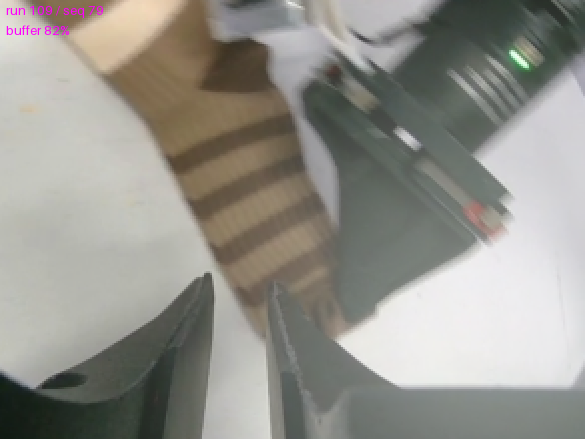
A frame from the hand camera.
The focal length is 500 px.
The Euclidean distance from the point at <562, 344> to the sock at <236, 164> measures 0.317 m.
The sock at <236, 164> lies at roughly 0.256 m from the camera.
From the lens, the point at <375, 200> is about 0.231 m away.
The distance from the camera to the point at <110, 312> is 0.204 m.
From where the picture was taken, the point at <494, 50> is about 0.197 m away.
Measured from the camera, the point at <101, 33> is 0.237 m away.
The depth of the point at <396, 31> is 0.389 m.
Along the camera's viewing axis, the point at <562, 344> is 0.410 m out.
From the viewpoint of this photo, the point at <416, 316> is 0.316 m away.
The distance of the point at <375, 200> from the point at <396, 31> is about 0.212 m.
